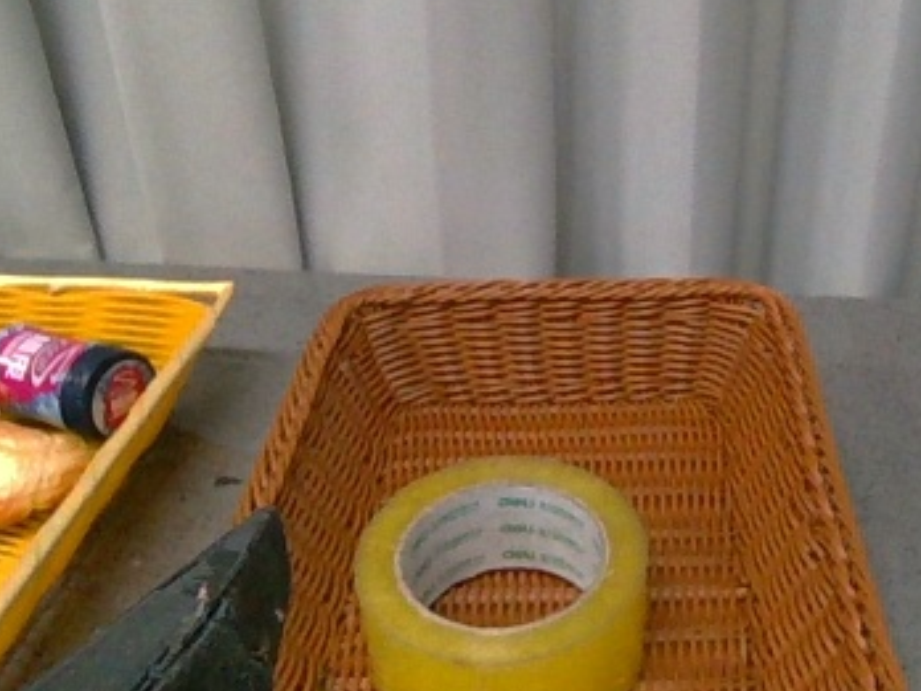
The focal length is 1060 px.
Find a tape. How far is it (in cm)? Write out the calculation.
Pixel: (512, 689)
Edges: (361, 607), (644, 607)
Size in pixels = 644 − 361 = 283 px
Physical size ≈ 10.2 cm
Distance = focal length × physical size / size in pixels = 1060 × 10.2 / 283 = 38.2 cm
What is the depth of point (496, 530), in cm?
44.5
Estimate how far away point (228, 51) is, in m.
0.634
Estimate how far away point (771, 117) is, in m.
0.684
